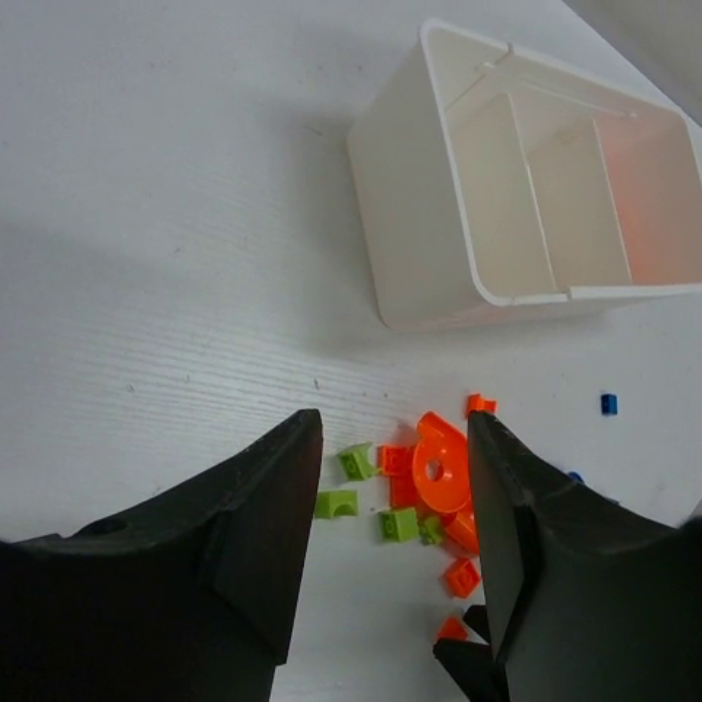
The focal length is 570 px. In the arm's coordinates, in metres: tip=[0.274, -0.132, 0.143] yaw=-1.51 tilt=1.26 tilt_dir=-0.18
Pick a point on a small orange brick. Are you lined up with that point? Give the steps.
Small orange brick: at (461, 576)
Going straight down, the gripper lands at: (219, 468)
Error right in the image ≈ 0.142 m
Error up in the image ≈ -0.053 m
Image right, in the arm's axes = (cos(yaw), sin(yaw)) = (cos(-1.51), sin(-1.51)) = (0.061, -0.998)
Image up, in the arm's axes = (-sin(yaw), cos(yaw)) = (0.998, 0.061)
Move = error right × image right + error up × image up = 0.142 × (0.061, -0.998) + (-0.053) × (0.998, 0.061) = (-0.044, -0.145) m
Goal = tip + move = (0.274, -0.132) + (-0.044, -0.145) = (0.230, -0.277) m
Length of the move = √((-0.044)² + (-0.145)²) = 0.152 m
Lined up (within 0.02 m)? 0.152 ≥ 0.02, so no
